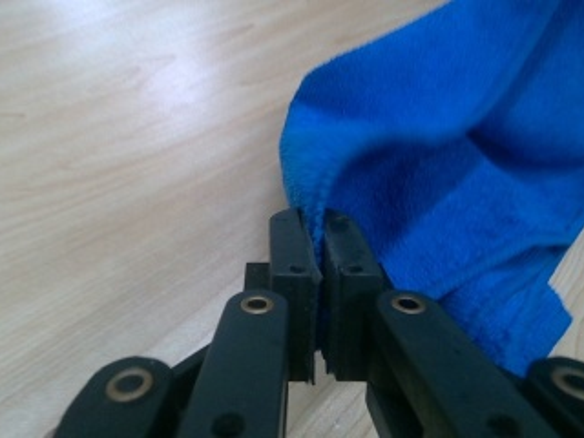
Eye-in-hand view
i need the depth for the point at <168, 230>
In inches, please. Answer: 7.0 in
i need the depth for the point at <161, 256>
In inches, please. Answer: 6.7 in
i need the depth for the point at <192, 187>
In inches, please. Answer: 7.7 in
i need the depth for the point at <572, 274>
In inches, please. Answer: 7.8 in
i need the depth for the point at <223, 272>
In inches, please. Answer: 6.7 in
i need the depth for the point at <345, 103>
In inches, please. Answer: 6.8 in
